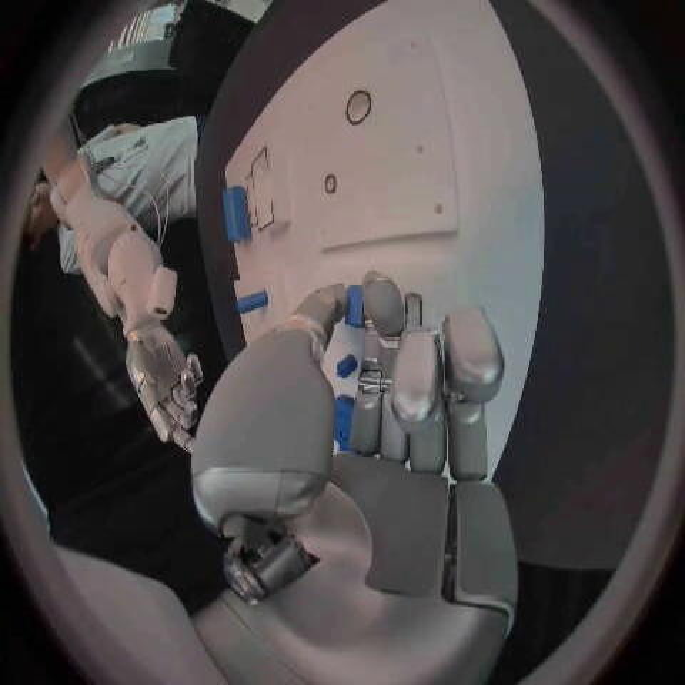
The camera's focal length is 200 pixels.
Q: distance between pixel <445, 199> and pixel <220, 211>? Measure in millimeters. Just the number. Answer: 393
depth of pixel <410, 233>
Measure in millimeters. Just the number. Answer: 109
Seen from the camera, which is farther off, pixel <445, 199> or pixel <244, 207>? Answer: pixel <244, 207>
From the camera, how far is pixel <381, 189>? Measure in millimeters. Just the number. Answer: 111
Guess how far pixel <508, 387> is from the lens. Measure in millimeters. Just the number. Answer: 100
